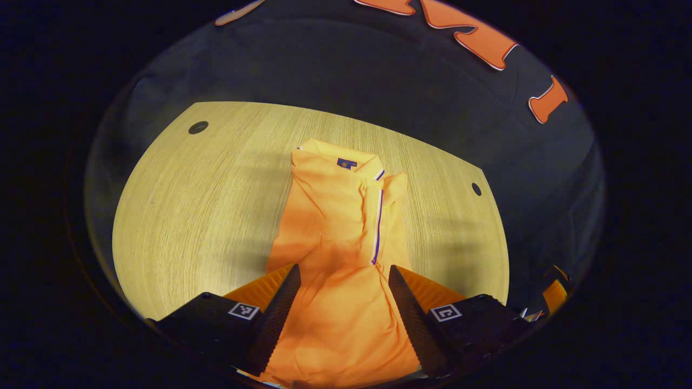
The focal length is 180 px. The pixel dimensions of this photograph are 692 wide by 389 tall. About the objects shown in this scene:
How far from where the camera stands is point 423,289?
99 mm

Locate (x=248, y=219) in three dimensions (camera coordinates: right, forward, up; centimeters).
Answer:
(-14.4, 22.6, -3.5)

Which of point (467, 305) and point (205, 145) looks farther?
point (205, 145)

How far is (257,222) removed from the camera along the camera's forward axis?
0.228 metres

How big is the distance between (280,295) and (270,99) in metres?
0.506

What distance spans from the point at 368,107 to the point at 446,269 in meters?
0.433

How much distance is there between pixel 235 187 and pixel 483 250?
1.713 feet

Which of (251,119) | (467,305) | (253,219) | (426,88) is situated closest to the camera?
(467,305)

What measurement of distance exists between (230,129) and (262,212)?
273mm

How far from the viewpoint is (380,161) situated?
12.84 inches

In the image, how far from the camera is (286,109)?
38.4 cm

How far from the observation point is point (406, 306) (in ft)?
0.304

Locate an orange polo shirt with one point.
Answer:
(335,227)

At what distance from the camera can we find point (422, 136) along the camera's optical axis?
0.418 metres

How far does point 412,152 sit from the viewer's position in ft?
1.231

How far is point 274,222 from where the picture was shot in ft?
0.773

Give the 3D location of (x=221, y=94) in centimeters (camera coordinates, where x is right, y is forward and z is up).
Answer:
(-38.4, 32.9, 36.4)

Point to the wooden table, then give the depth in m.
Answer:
[205,205], 0.217 m

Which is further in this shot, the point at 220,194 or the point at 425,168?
the point at 425,168
